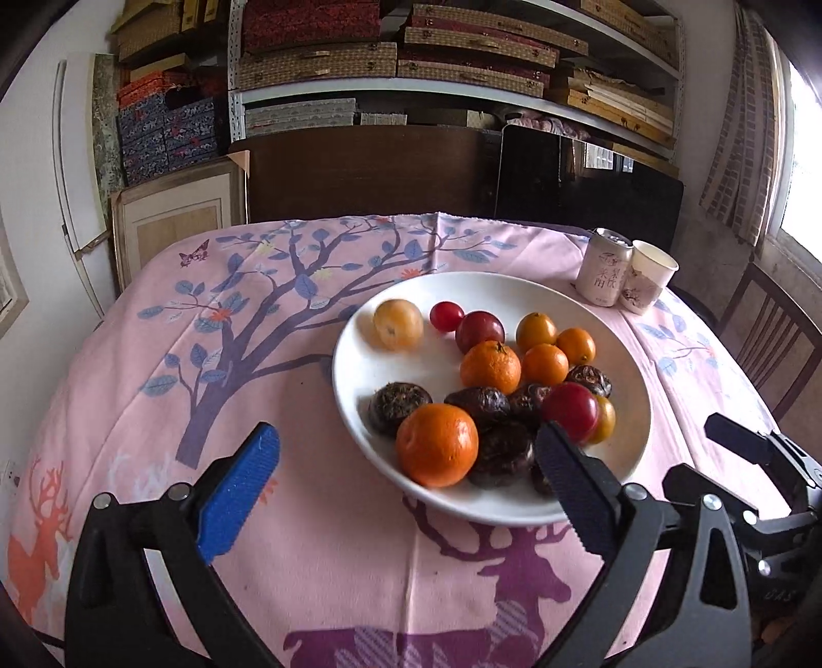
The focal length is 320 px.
Prompt: Find which of the paper cup and the pale yellow fruit lies farther from the camera.
Response: the paper cup

Prompt: Tell me if the pale yellow fruit is wider than 2 centimeters. Yes or no?
Response: yes

Prompt: the drink can or the white plate nearer to camera
Response: the white plate

